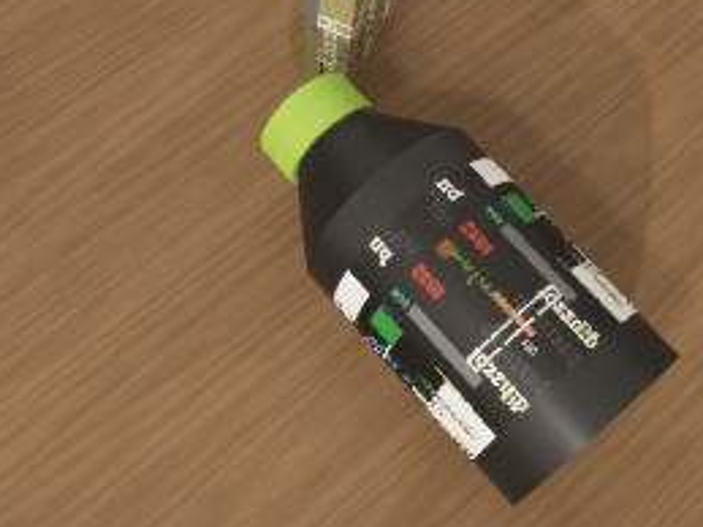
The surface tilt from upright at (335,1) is 0°.
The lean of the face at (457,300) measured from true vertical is 63°.
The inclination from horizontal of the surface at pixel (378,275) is 49°.
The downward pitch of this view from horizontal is 68°.
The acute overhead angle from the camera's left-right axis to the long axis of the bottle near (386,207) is 50°.
